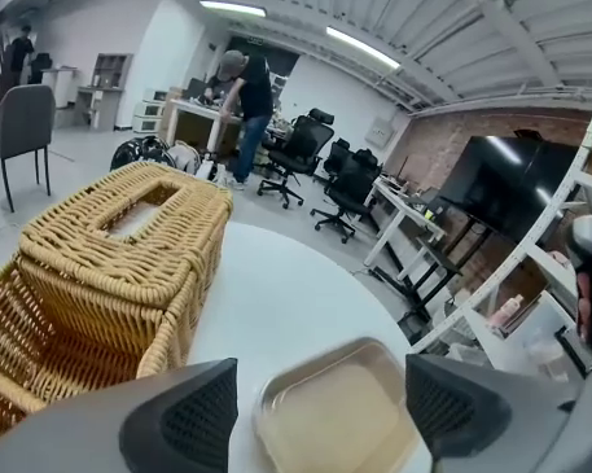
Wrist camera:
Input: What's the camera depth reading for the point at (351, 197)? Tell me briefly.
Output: Estimated at 2.4 m.
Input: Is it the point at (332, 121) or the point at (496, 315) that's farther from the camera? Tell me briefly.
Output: The point at (332, 121) is further away.
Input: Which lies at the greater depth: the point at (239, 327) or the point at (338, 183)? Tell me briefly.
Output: Looks like the point at (338, 183).
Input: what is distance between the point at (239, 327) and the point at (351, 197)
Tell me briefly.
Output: Looks like 2.4 m.
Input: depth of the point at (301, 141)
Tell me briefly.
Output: Around 2.4 m.
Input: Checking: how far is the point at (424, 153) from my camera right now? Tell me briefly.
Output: Close to 2.8 m.
